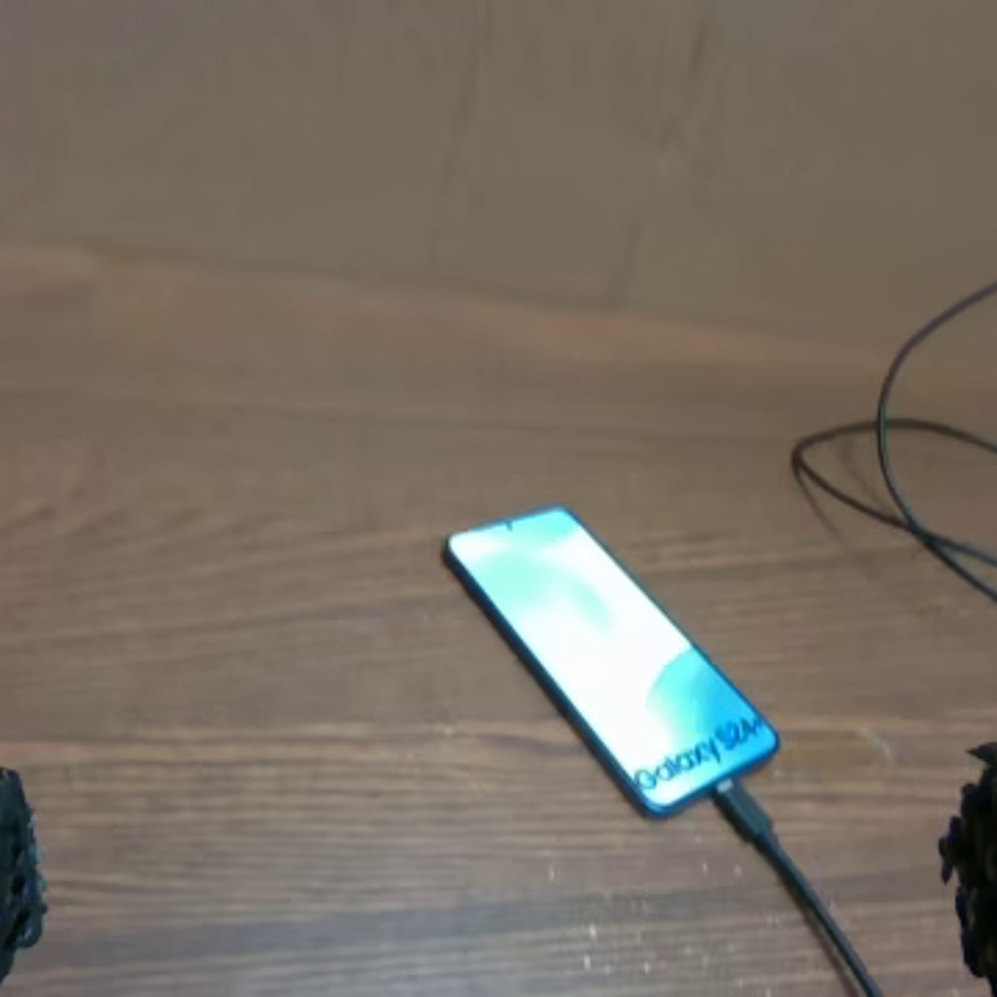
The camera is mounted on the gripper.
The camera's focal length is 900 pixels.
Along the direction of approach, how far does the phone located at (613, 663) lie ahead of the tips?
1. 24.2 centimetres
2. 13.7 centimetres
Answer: 1. 24.2 centimetres
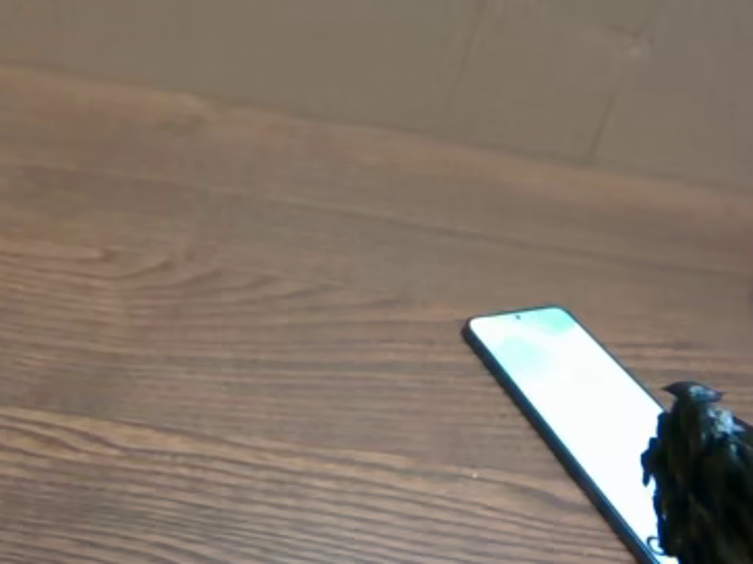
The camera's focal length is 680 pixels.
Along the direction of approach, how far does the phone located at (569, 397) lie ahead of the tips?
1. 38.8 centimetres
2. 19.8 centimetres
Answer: 2. 19.8 centimetres
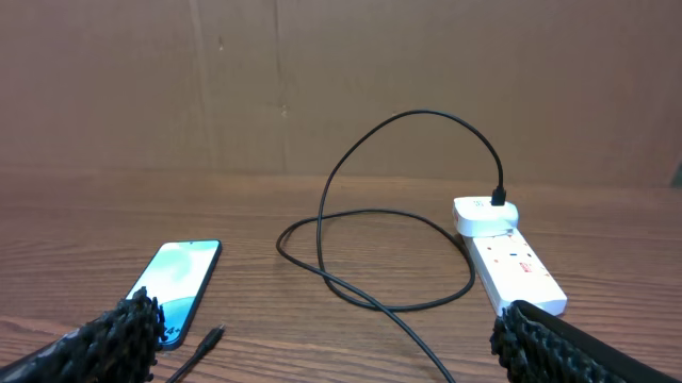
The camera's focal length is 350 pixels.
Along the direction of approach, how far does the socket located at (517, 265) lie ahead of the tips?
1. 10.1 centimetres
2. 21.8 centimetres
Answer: 2. 21.8 centimetres
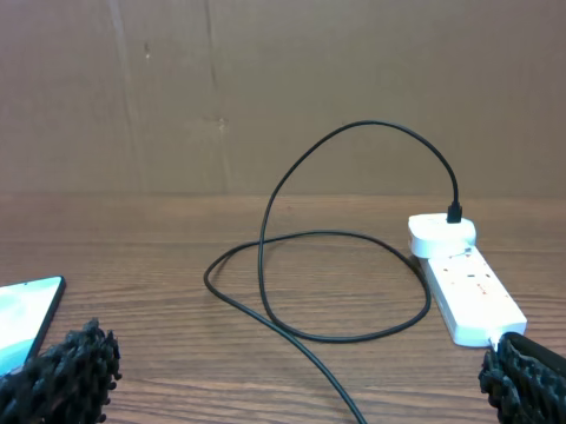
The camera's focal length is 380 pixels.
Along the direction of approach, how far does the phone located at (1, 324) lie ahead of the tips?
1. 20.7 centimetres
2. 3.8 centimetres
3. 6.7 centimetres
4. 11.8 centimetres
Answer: 1. 20.7 centimetres
